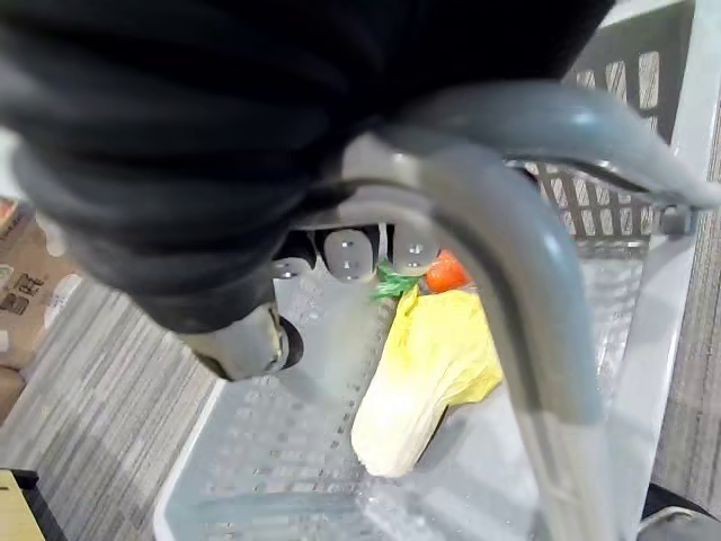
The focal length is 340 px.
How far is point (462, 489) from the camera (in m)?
0.290
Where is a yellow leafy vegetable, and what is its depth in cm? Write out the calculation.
Location: (439, 360)
Edge pixels: (378, 367), (470, 402)
Size in the image = sqrt((470 - 378)^2 + (402 - 367)^2) = 98 px
Actual size ≈ 8.7 cm
Distance = focal length * actual size / size in the image = 340 * 8.7 / 98 = 30.2 cm
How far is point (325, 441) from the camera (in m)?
0.301
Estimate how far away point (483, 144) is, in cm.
5.2
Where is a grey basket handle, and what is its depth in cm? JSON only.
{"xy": [534, 121], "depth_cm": 5.1}
